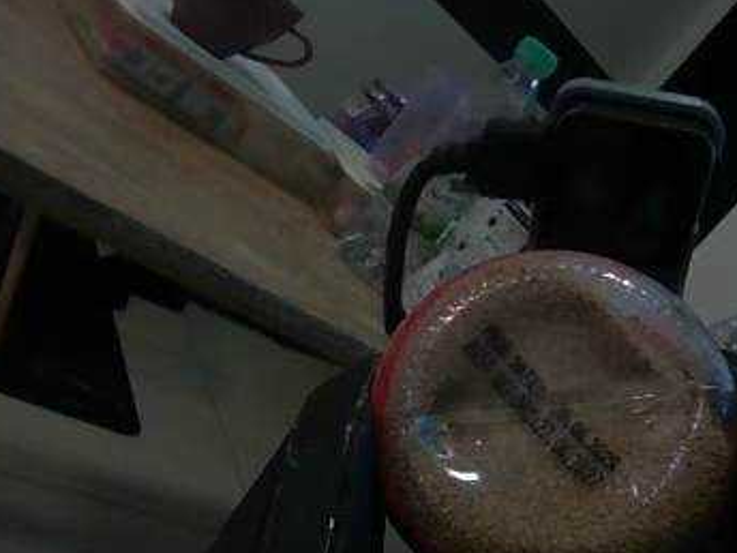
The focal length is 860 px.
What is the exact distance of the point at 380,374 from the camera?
9.8cm

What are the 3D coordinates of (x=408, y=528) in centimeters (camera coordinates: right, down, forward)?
(0.4, 2.6, 8.9)

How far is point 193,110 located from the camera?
2.261 feet

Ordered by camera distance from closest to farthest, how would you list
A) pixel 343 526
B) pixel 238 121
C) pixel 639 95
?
pixel 343 526
pixel 639 95
pixel 238 121

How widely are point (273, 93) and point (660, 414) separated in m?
0.71

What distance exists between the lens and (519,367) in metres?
0.10

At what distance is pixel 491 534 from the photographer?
85 mm

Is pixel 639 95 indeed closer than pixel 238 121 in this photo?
Yes

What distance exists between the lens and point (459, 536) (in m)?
0.09

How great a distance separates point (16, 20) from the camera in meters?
0.59

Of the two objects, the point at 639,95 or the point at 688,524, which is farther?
the point at 639,95

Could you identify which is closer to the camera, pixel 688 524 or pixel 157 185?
pixel 688 524

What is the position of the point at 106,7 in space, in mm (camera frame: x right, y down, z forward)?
(-186, -193, 650)

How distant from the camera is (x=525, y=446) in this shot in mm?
90

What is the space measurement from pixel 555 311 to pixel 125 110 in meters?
0.56

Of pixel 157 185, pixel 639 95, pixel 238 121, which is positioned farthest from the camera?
pixel 238 121

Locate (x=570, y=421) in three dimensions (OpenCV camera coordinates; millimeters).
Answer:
(22, 16, 90)

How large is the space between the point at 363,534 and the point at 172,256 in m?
0.42

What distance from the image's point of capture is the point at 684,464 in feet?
0.28

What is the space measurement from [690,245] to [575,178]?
3.5 cm

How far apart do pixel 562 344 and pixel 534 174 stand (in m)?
0.13

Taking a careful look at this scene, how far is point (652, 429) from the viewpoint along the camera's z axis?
0.09m
